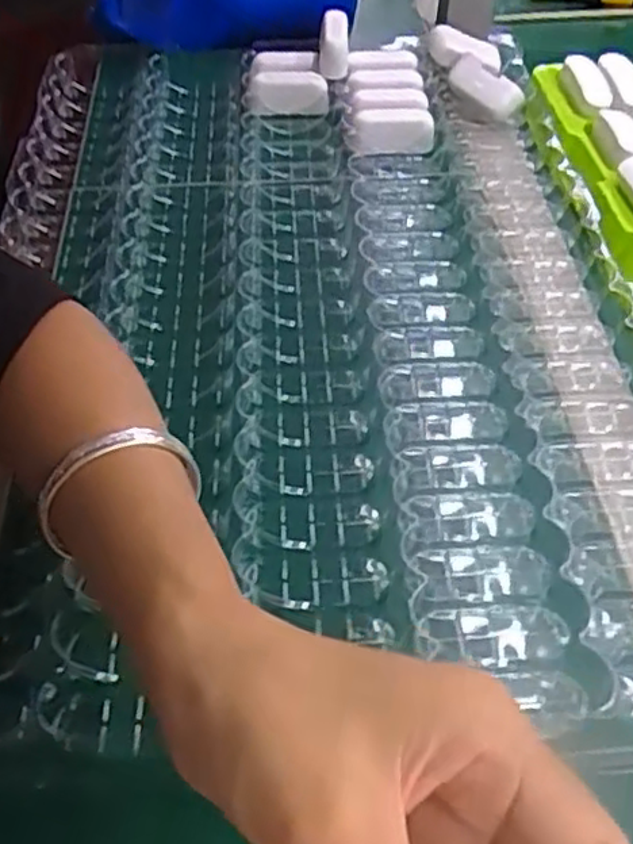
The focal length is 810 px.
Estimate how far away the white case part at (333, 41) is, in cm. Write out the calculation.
Opposite edges: (336, 9), (332, 81)
Real size: about 5.8 cm
Apparent size = sqrt((336 - 332)^2 + (81 - 9)^2) = 72 px
Distance from the camera = focal length * real size / apparent size = 810 * 5.8 / 72 = 65.2 cm
